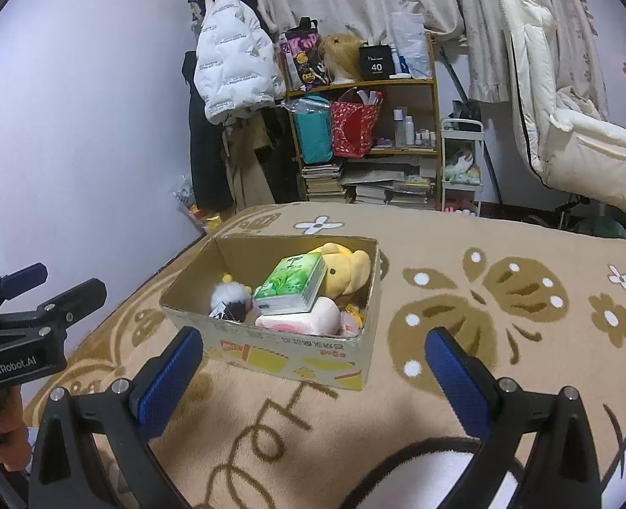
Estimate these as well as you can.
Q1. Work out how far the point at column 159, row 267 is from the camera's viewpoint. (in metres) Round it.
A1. Depth: 1.26 metres.

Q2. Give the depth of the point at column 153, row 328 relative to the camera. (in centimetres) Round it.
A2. It's 40 centimetres away.

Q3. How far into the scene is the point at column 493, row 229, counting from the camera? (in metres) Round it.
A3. Looks like 0.48 metres.

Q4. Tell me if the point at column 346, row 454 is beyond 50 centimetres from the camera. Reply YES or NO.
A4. NO

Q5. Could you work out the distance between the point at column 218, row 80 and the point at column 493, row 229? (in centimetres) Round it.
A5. Approximately 103 centimetres.

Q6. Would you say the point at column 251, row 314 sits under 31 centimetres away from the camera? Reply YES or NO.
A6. NO

